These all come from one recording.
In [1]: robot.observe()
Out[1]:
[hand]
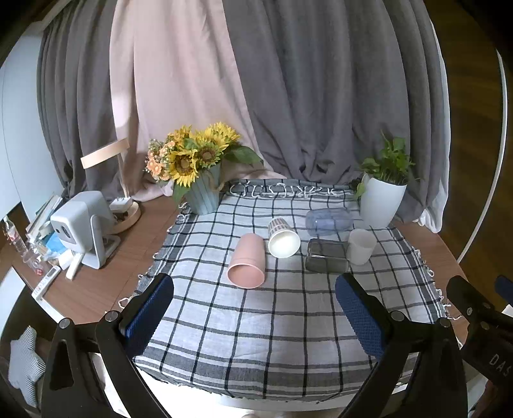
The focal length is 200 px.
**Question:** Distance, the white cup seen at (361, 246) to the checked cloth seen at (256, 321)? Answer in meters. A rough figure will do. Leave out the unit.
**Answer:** 0.27

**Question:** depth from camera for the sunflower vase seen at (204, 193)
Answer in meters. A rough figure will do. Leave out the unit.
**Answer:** 0.58

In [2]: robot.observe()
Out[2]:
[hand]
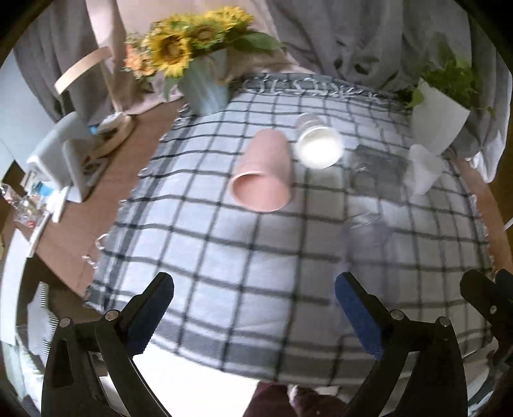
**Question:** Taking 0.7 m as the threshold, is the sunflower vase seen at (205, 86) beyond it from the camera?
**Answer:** No.

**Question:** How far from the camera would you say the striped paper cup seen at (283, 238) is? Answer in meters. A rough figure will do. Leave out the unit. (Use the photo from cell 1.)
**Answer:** 0.44

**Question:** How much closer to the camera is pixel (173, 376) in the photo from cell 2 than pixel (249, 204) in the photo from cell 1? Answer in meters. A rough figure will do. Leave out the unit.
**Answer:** 0.50

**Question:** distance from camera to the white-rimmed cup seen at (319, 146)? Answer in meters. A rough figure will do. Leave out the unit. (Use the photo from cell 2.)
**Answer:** 0.27

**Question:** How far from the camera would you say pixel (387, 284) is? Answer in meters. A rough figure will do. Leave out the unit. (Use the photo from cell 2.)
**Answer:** 0.19

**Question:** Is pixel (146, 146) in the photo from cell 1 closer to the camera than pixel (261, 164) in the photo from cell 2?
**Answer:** No.

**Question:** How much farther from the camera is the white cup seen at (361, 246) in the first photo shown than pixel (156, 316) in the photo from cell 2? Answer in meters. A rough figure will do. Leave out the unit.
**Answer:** 0.30

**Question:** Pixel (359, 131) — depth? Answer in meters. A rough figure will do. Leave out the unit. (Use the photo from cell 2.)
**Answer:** 0.35

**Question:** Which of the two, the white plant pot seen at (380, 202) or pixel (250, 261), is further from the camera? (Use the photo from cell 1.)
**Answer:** white plant pot seen at (380, 202)

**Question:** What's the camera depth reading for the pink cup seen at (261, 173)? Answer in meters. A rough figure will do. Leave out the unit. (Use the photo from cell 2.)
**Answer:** 0.21

